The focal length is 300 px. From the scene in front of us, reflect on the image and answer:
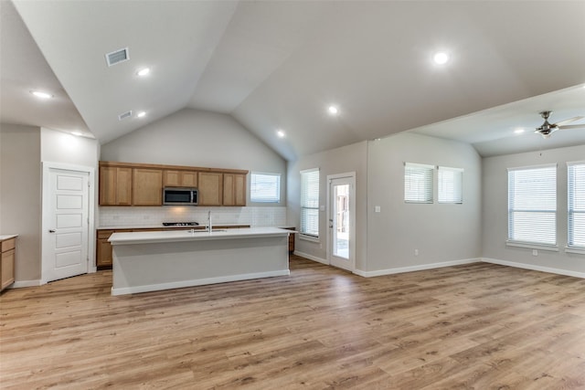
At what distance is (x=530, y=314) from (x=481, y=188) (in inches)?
169

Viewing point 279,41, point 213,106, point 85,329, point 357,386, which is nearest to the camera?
point 357,386

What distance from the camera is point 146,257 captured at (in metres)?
4.60

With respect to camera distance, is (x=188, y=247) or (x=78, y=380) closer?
(x=78, y=380)

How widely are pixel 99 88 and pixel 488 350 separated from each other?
202 inches

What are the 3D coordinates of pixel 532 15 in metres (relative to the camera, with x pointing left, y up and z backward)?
(-2.12, 1.59, -2.66)

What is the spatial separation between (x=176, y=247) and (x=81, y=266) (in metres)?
2.34

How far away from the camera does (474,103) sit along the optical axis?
3871mm

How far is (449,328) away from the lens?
11.3 ft

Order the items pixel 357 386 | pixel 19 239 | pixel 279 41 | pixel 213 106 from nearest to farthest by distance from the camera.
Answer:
pixel 357 386 < pixel 279 41 < pixel 19 239 < pixel 213 106

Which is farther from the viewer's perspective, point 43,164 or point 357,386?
point 43,164

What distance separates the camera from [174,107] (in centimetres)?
652

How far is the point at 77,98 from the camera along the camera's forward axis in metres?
3.59

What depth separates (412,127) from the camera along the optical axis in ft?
16.1

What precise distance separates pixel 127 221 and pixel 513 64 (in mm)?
7090

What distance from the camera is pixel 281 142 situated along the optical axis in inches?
299

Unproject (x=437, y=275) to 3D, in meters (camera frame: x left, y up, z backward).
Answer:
(-2.83, -1.57, -5.89)

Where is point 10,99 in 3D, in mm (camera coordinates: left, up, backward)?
(3377, 1149, -3609)

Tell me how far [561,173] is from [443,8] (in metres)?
5.30

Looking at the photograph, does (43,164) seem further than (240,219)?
No

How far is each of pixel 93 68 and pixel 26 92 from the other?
98cm

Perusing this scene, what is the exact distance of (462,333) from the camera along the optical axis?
3297 mm

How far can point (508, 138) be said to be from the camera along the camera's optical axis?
6.52 metres
